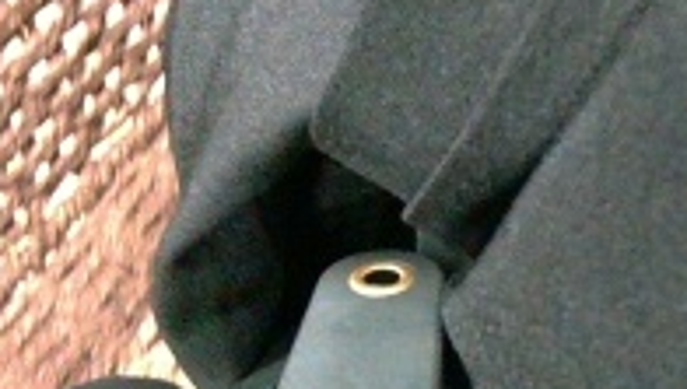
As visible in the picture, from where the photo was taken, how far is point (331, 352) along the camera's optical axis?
7.1 centimetres

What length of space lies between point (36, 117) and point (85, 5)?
3.6cm

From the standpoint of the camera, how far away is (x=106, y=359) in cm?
24.8

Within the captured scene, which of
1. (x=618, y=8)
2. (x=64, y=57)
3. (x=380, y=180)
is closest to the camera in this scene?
(x=618, y=8)

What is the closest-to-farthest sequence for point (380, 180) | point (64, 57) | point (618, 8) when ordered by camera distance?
point (618, 8), point (380, 180), point (64, 57)

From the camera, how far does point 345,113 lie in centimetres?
8.0

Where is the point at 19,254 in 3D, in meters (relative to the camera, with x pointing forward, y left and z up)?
(0.264, 0.099, -0.019)

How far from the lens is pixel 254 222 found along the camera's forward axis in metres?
0.09

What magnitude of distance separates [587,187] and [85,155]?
22.8cm

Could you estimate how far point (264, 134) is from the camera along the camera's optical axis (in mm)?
87

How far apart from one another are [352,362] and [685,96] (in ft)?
0.12

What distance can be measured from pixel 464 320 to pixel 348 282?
14 mm

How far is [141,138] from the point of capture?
0.27 metres

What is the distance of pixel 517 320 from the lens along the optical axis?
2.70 inches

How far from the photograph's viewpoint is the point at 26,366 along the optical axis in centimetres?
25.6

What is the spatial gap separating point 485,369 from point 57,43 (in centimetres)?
19.8

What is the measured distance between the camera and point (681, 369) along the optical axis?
61 millimetres

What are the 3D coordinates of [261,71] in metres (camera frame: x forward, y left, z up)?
(0.091, 0.009, 0.014)

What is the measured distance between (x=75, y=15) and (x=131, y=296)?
0.09 m

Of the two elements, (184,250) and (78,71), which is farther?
(78,71)

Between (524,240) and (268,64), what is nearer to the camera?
(524,240)

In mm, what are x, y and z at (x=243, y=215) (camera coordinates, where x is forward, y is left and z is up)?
(91, 11, -2)

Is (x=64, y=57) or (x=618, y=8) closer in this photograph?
(x=618, y=8)
